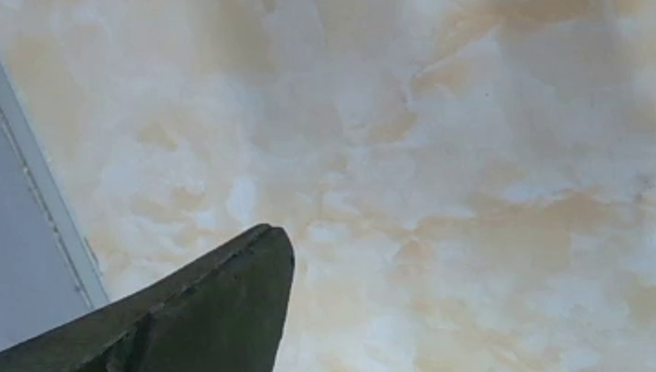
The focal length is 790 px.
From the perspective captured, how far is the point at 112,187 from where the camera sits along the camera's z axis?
0.24 meters

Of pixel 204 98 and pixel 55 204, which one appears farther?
pixel 55 204

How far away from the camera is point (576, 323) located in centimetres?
19.8

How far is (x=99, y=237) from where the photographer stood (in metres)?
0.25

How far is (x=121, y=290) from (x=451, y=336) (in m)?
0.10

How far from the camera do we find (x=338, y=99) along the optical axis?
199 millimetres

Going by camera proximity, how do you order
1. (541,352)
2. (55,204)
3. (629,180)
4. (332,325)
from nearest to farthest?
(629,180) < (541,352) < (332,325) < (55,204)

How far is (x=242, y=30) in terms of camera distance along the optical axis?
20.2 centimetres

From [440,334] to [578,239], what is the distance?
4.9cm

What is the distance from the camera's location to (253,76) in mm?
207

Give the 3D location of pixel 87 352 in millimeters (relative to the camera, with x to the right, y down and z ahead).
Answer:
(-25, 18, 95)

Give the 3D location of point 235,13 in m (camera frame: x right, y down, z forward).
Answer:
(-0.022, -0.042, 0.201)

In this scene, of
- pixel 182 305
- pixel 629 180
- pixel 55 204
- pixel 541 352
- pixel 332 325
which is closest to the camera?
pixel 182 305

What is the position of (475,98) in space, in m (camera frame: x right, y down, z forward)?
(0.035, -0.021, 0.184)

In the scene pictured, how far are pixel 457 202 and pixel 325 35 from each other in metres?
0.05

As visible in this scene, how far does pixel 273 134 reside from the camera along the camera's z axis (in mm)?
212

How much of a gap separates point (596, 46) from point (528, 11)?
0.056ft

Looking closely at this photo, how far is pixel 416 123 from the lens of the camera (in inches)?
7.61

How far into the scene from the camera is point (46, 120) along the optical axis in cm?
23.9

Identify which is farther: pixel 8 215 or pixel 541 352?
pixel 8 215

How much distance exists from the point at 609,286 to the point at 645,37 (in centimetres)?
6.4

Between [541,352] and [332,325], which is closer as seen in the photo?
[541,352]

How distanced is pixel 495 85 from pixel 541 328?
6.7 cm
